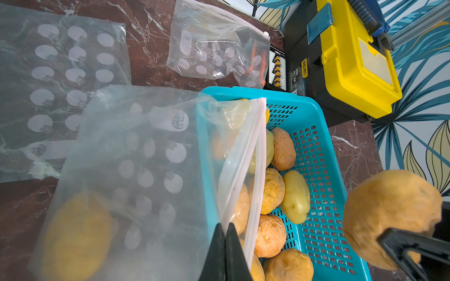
Say someone nudges the potato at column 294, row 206 straight away from the middle of the picture. Would it slide right or left?
right
Right or left: which direction should I push the potato to widen its gap from the photo's centre line?
right
